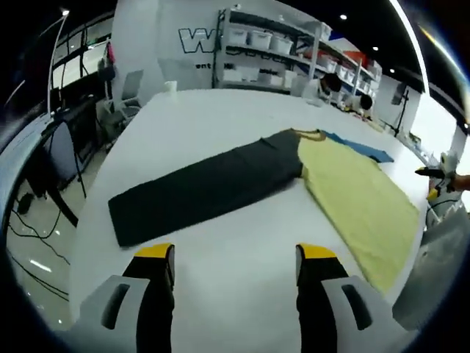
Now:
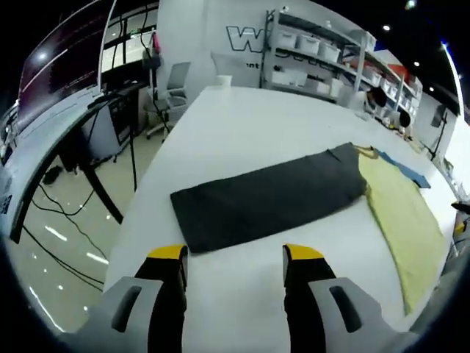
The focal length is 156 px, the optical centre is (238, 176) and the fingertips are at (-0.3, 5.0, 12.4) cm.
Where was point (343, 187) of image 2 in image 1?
[273, 172]
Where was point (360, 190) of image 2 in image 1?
[296, 173]
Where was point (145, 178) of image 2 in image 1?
[91, 190]
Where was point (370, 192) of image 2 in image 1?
[307, 174]
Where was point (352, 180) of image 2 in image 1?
[286, 165]
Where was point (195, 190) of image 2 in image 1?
[128, 193]
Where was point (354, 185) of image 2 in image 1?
[288, 170]
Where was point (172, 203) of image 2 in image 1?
[109, 208]
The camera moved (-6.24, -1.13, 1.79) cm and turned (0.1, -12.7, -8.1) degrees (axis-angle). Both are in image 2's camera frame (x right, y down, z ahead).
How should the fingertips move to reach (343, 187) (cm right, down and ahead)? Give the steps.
Same point in image 1: (273, 172)
Lens distortion: too large to triangulate
Estimated depth ≈ 21.9 cm
Right of the camera ≈ 17.7 cm
Down from the camera ≈ 1.9 cm
Offset = (right, down, depth) - fingertips = (17.7, 1.9, 21.9) - (-0.3, 5.0, 12.4) = (18.0, -3.1, 9.5) cm
If I closed now, would that point be between the fingertips? no
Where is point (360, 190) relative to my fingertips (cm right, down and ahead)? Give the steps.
Same point in image 1: (296, 173)
Lens distortion: too large to triangulate
Estimated depth ≈ 20.7 cm
Right of the camera ≈ 21.2 cm
Down from the camera ≈ 2.4 cm
Offset = (right, down, depth) - fingertips = (21.2, 2.4, 20.7) - (-0.3, 5.0, 12.4) = (21.5, -2.6, 8.3) cm
If I closed now, would that point be between the fingertips? no
